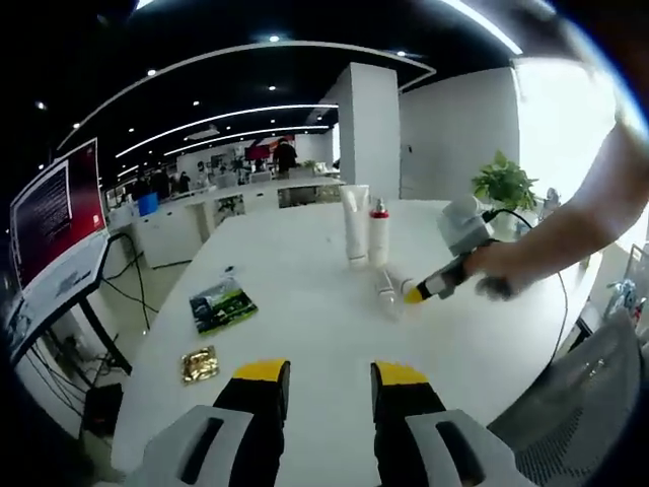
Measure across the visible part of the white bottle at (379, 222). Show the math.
Actual span: about 15.4 cm
Opposite edges: (378, 267), (380, 198)
Apparent span = sqrt((380 - 378)^2 + (267 - 198)^2) = 69 px
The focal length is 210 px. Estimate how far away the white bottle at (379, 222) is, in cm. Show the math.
Distance from the camera = focal length * actual span / apparent span = 210 * 15.4 / 69 = 46.9 cm
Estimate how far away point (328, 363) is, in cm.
26.3
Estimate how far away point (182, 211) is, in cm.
208.1
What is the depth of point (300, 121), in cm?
499.1
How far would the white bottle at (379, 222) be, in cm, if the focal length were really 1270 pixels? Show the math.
Distance from the camera = focal length * actual span / apparent span = 1270 * 15.4 / 69 = 283.4 cm
